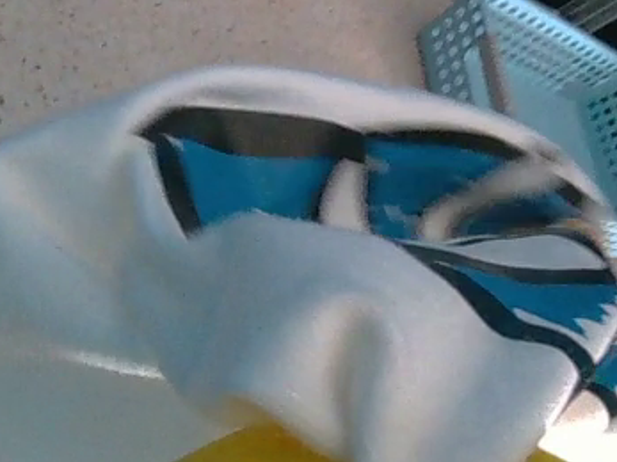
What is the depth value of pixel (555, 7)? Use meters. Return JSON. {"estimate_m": 0.870}
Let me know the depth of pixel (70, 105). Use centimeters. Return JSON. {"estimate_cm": 37.8}
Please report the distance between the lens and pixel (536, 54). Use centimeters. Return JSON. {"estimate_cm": 67.5}
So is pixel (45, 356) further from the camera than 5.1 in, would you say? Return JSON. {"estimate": true}
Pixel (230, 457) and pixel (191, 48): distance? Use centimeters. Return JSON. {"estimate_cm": 40.0}
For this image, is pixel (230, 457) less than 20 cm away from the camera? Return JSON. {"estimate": true}
